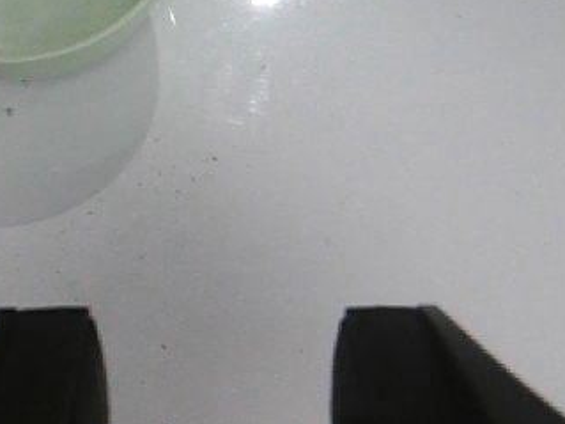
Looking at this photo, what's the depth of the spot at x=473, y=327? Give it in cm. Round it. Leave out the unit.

37

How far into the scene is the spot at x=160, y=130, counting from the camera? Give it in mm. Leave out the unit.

374

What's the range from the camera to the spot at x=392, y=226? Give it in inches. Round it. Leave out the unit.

15

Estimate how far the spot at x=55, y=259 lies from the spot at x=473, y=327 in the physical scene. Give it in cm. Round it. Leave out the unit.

17

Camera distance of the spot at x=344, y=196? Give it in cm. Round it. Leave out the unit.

38

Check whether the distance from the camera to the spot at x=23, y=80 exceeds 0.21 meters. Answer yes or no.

yes

